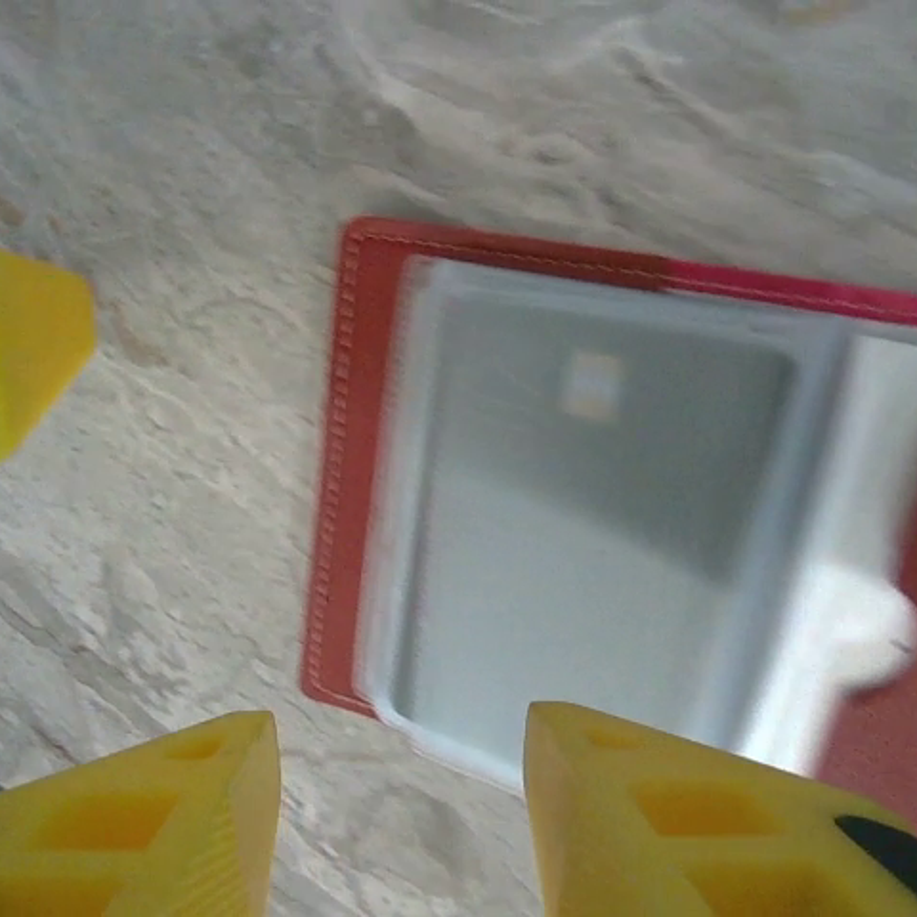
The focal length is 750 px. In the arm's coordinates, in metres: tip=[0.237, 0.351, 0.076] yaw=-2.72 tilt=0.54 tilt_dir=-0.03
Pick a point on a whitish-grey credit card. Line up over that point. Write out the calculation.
Whitish-grey credit card: pixel (583, 518)
Spot straight below the gripper: (525, 605)
Gap right in the picture ≈ 0.010 m
Gap up in the picture ≈ 0.017 m
Picture right, in the arm's axes = (cos(yaw), sin(yaw)) = (cos(-2.72), sin(-2.72)) = (-0.912, -0.409)
Picture up, in the arm's axes = (-sin(yaw), cos(yaw)) = (0.409, -0.912)
Move = gap right × picture right + gap up × picture up = 0.010 × (-0.912, -0.409) + 0.017 × (0.409, -0.912) = (-0.002, -0.020) m
New position = tip + move = (0.237, 0.351) + (-0.002, -0.020) = (0.235, 0.331) m
Distance to move = √((-0.002)² + (-0.020)²) = 0.02010 m
Lined up before the move (within 0.02 m)? 0.02010 ≥ 0.02, so no
